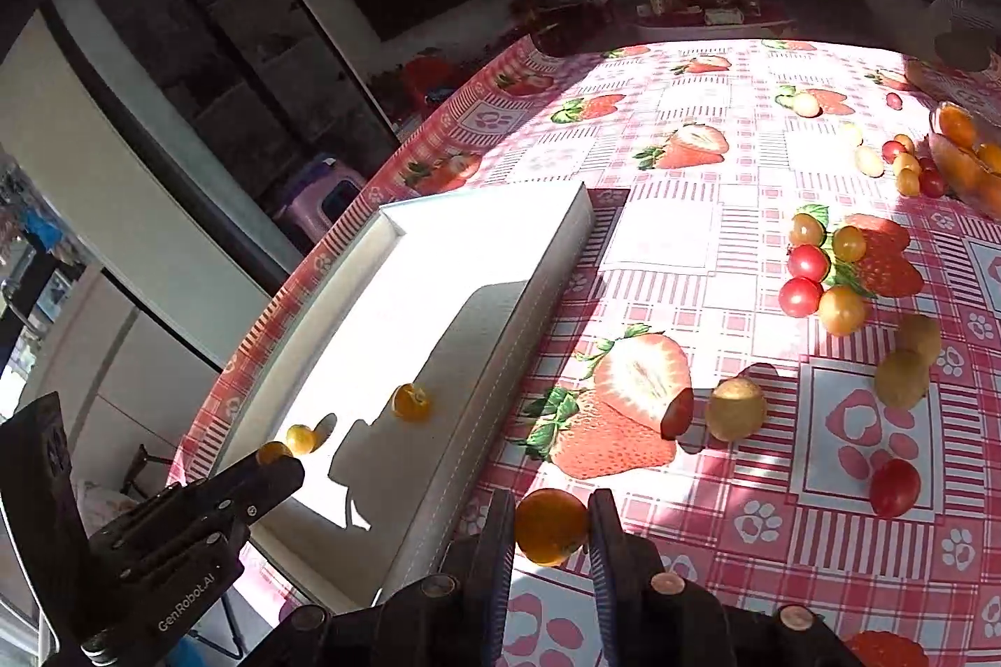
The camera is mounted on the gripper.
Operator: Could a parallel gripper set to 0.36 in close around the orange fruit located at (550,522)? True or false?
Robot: false
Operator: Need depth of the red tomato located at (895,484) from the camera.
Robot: 4.7 in
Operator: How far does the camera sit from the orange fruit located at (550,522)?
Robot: 4.5 in
